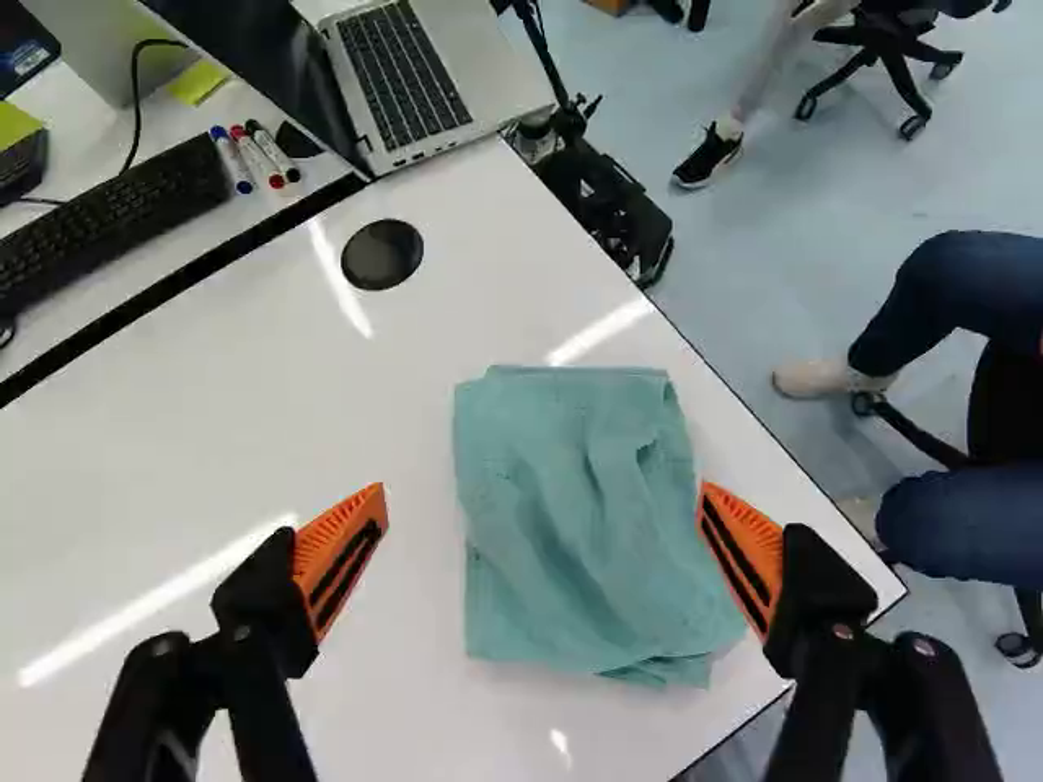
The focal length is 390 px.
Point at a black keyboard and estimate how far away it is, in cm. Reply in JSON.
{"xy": [414, 98], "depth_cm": 44.9}
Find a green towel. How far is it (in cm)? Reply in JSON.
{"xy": [592, 574], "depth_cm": 25.8}
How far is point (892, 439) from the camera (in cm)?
103.9
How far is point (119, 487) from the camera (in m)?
0.352
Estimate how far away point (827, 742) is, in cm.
7.9
